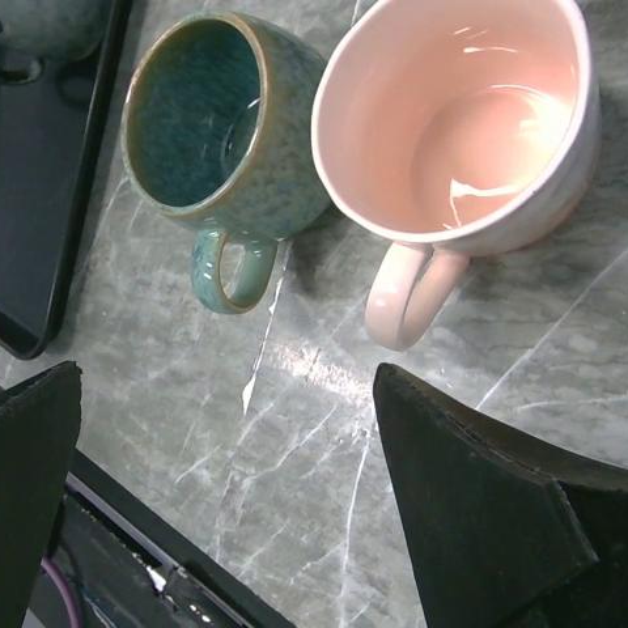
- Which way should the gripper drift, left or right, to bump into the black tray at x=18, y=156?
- left
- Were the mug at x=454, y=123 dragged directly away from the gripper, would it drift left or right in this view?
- right
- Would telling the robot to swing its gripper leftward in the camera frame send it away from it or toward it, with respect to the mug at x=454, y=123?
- away from it
